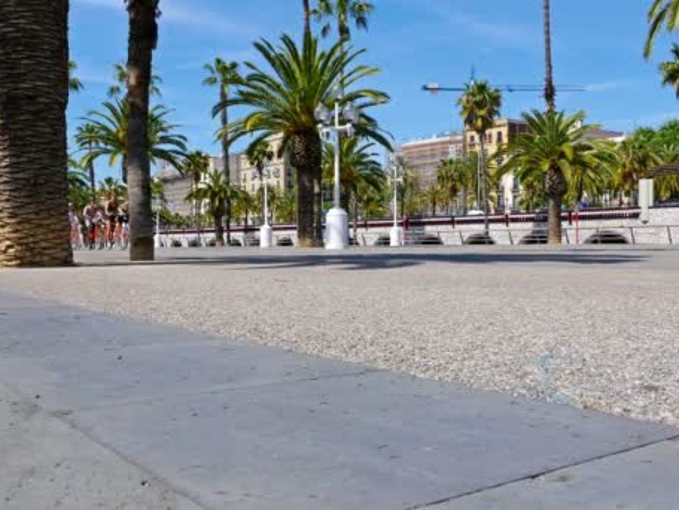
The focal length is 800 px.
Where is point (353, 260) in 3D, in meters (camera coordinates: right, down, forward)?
(0.29, 0.11, 16.22)

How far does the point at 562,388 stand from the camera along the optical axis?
138 inches

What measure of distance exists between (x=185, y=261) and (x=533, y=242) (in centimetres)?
3274

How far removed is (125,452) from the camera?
2413 mm

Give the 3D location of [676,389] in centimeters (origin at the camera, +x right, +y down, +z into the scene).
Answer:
(147, 59, 347)

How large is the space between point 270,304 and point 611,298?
324 centimetres

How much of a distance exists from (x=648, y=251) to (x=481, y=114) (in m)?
45.0

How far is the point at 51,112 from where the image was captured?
13.9 m

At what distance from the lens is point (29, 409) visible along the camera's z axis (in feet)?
9.84

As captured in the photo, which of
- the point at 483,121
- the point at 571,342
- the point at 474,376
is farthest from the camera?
the point at 483,121

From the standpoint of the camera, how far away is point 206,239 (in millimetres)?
76924

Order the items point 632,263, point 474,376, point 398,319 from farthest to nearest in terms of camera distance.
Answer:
point 632,263, point 398,319, point 474,376

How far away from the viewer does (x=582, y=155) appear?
1509 inches

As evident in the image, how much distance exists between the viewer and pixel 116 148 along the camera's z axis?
42607 mm

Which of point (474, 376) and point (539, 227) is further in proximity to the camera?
point (539, 227)

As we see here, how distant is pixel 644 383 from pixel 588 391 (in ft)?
1.14

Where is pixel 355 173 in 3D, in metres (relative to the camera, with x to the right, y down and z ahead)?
(1.05, -5.46, 53.81)

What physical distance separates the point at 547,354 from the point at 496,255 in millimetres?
13775

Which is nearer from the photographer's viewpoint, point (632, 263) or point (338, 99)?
point (632, 263)

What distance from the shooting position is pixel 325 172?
6316 cm

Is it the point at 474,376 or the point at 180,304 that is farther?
the point at 180,304

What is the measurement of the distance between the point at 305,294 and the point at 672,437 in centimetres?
602

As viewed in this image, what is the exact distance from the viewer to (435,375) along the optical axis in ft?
12.8
